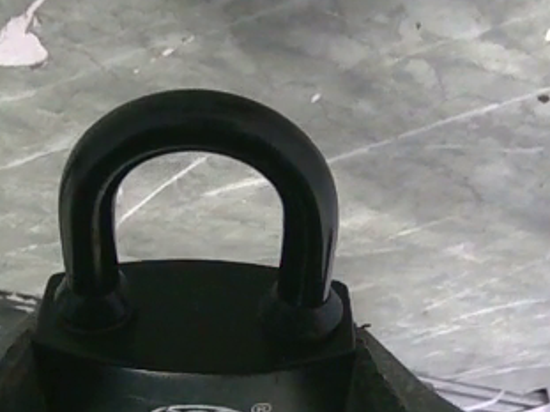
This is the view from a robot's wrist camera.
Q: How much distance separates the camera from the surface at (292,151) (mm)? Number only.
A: 106
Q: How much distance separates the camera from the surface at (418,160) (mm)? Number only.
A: 270
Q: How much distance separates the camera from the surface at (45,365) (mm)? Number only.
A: 121
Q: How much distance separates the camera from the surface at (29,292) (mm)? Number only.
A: 316
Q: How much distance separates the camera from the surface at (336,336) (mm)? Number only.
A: 126
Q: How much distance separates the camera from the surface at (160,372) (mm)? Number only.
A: 115
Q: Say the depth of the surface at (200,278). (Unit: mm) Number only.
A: 137
